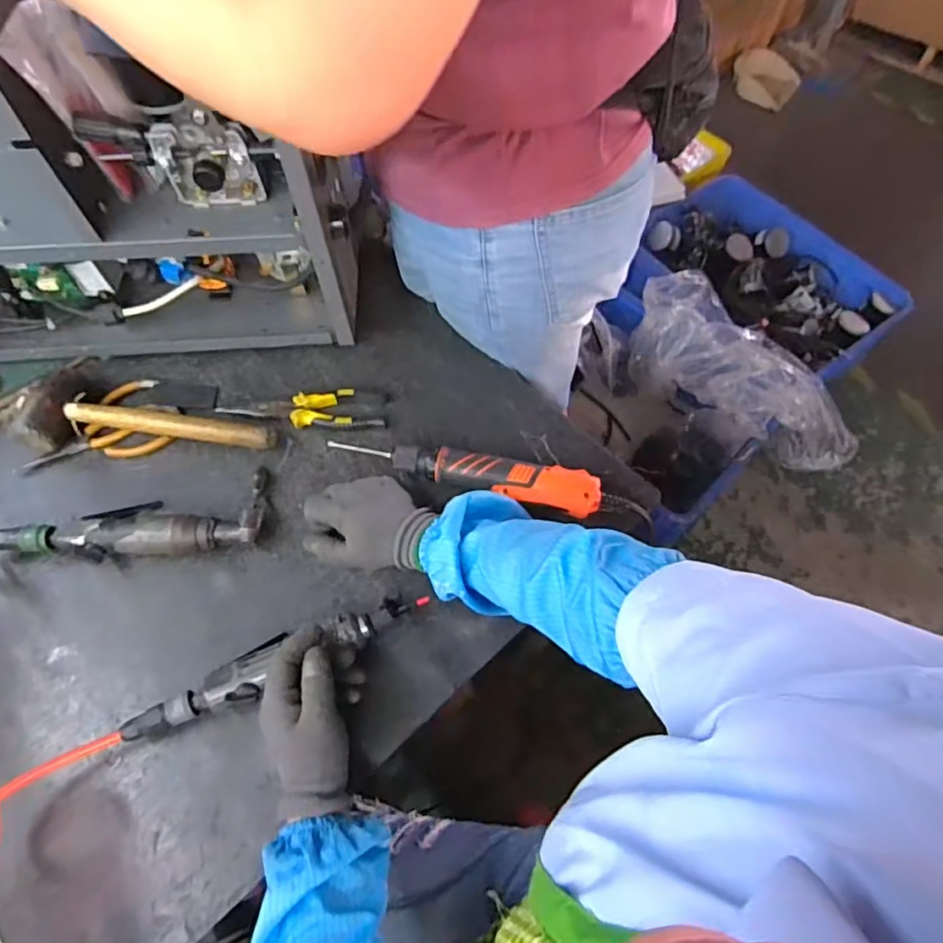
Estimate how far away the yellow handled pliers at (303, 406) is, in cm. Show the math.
Edges: (214, 408), (383, 408)
True size across the line of sight ≈ 20.4 cm
Size in the image = 383 − 214 = 169 px
Focal length ≈ 590 px
Depth = focal length × true size ÷ size in the image = 590 × 20.4 ÷ 169 = 71.2 cm
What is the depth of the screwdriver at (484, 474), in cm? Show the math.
Edges: (328, 442), (598, 511)
True size across the line of sight ≈ 31.0 cm
Size in the image = √((598 − 328)² + (511 − 442)²) = 279 px
Depth = focal length × true size ÷ size in the image = 590 × 31.0 ÷ 279 = 65.6 cm
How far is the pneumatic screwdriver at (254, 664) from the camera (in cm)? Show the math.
Edges: (125, 742), (418, 598)
True size across the line of sight ≈ 30.8 cm
Size in the image = √((418 − 125)² + (742 − 598)²) = 326 px
Depth = focal length × true size ÷ size in the image = 590 × 30.8 ÷ 326 = 55.7 cm
